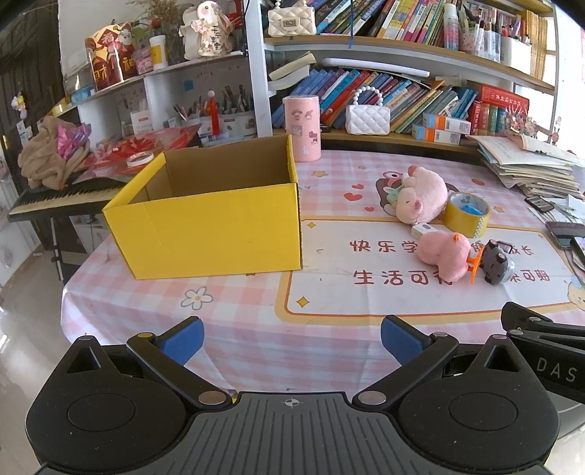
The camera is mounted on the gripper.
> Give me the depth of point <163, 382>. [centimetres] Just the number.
6.7
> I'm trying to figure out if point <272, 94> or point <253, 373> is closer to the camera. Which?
point <253, 373>
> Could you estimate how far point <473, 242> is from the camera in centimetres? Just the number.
37.4
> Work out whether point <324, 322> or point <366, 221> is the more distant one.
point <366, 221>
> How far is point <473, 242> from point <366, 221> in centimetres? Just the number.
18.6
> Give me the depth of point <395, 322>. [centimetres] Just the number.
12.4
